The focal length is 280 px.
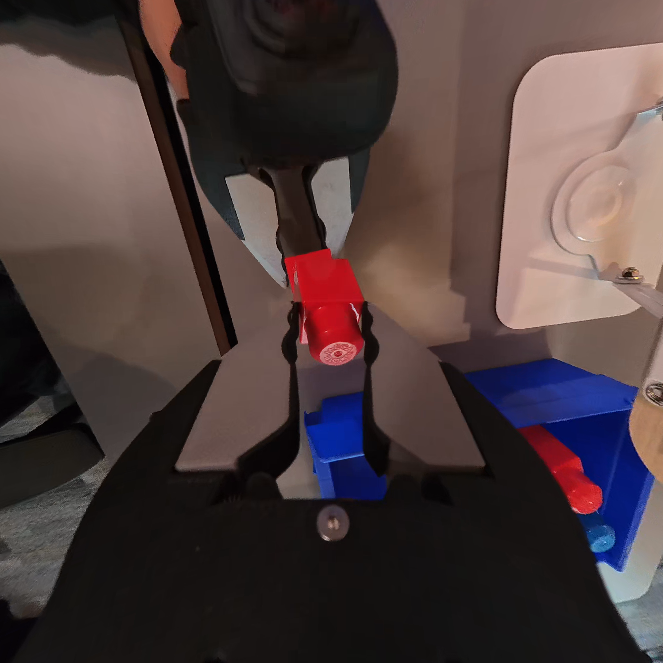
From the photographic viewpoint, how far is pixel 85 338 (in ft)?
0.881

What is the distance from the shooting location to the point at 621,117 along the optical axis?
23.4 cm

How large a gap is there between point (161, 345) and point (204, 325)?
0.158ft

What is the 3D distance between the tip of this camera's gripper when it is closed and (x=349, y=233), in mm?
127

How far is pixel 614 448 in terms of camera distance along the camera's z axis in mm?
266

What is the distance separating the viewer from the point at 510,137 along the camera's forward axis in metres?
0.234

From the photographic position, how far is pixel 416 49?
0.695ft

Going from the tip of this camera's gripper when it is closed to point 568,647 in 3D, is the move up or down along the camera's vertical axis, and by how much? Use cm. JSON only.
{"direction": "down", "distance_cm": 5.7}

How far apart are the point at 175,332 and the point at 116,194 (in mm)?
124

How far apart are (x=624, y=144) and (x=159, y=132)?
1.266 ft

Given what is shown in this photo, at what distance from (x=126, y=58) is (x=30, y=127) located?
0.092 m

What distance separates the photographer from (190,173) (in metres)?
0.232

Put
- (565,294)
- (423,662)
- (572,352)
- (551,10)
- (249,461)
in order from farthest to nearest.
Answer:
(572,352) > (565,294) > (551,10) > (249,461) > (423,662)

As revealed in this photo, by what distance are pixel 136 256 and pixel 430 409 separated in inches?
10.92

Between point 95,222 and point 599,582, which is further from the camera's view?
point 95,222

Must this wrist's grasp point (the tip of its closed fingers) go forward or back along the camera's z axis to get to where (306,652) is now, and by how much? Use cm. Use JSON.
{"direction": "back", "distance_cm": 11.6}

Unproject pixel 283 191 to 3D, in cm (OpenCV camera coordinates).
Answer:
(-4.1, -12.0, 23.8)

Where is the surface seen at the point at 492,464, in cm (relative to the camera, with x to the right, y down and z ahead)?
(3.7, 3.0, 6.3)

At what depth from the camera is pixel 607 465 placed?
0.276m

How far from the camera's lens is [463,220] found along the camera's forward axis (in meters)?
0.257

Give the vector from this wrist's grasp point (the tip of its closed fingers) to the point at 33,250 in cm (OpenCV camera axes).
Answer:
(-25.6, -5.6, 8.7)

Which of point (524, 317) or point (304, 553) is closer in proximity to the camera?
point (304, 553)

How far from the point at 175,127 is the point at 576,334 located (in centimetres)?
43.3

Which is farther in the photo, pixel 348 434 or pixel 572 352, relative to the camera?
pixel 572 352

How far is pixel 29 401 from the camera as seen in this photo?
0.606 metres

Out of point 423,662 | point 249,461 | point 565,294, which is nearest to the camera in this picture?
point 423,662

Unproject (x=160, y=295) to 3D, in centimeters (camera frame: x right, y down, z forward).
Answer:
(-16.0, -3.4, 26.0)
